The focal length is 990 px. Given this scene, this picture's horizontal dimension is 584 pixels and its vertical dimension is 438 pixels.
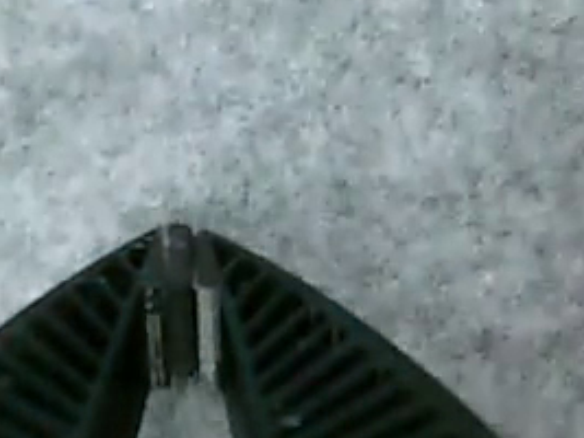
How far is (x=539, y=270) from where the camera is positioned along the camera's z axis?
4.84 inches

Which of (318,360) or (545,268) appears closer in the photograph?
(318,360)

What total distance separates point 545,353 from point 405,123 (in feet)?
0.107

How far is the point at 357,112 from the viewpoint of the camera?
0.385 feet

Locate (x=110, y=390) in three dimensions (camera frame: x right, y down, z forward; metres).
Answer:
(-0.018, 0.017, 0.101)

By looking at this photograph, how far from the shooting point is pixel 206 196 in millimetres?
117

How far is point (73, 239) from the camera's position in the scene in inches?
4.62

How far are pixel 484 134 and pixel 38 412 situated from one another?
59mm

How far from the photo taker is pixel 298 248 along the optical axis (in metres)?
0.120

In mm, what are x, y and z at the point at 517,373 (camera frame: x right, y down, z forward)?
(27, 18, 125)

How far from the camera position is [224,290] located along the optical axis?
0.109 metres

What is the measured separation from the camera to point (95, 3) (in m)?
0.112

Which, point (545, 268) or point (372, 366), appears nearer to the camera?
point (372, 366)

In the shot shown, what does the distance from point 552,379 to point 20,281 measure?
65 millimetres

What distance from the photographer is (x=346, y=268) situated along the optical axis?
121mm

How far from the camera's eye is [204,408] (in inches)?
4.76

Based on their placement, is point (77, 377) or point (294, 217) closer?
point (77, 377)

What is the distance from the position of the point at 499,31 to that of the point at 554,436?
0.163 feet

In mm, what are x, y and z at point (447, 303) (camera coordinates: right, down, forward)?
(19, 10, 123)

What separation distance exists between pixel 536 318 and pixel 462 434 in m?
0.035

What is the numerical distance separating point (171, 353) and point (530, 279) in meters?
0.044
